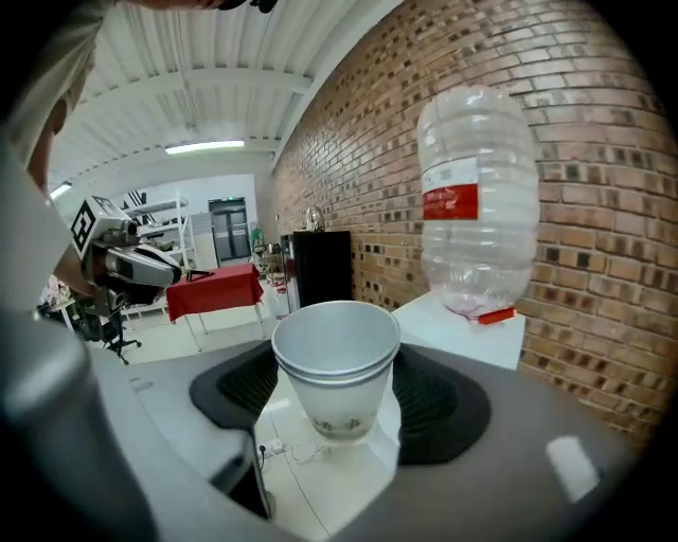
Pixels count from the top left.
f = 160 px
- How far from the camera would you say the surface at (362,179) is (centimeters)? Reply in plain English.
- The distance between the lens and the surface at (362,179) is 89.5 centimeters.
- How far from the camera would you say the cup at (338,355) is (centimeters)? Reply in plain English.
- The distance between the lens and the cup at (338,355) is 10.5 centimeters.
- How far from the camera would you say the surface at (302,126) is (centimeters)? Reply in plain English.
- The distance between the lens and the surface at (302,126) is 146.6 centimeters.
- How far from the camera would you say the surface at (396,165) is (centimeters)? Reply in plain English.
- The distance between the lens and the surface at (396,165) is 67.5 centimeters.
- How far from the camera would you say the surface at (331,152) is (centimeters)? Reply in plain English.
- The distance between the lens and the surface at (331,152) is 111.0 centimeters.
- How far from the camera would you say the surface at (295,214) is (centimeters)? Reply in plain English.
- The distance between the lens and the surface at (295,214) is 209.5 centimeters.
